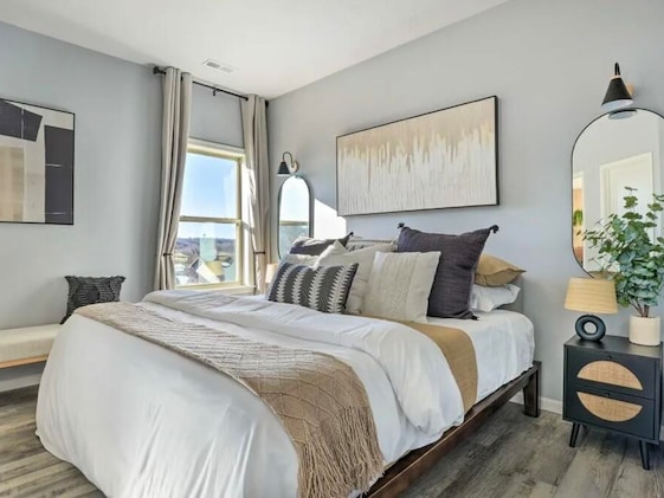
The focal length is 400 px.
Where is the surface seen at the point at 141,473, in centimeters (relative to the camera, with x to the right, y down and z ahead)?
(-59, 70, 126)

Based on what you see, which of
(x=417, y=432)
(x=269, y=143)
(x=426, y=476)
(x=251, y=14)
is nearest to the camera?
(x=417, y=432)

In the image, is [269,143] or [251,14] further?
[269,143]

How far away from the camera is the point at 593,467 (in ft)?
6.39

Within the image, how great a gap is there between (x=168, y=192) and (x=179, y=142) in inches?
19.5

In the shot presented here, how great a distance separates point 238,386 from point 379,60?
10.6 feet

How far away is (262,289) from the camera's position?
176 inches

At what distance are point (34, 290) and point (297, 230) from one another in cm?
232

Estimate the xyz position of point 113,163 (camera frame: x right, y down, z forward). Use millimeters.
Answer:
(-1946, -758, 3609)

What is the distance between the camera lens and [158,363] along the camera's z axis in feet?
4.74

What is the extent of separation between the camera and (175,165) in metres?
3.84

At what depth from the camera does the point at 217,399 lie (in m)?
1.13

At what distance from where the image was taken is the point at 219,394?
114 centimetres

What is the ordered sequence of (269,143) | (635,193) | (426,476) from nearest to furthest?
(426,476) → (635,193) → (269,143)

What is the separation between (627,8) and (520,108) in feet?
2.40

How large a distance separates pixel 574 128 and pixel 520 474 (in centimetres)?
201

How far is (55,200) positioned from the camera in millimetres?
3297

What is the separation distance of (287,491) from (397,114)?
305cm

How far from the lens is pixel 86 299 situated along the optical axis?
324 cm

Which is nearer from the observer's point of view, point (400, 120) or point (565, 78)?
point (565, 78)

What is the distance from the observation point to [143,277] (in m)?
3.81

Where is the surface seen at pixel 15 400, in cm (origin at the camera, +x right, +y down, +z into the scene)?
(-225, 108, 290)

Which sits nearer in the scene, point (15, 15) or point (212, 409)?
point (212, 409)
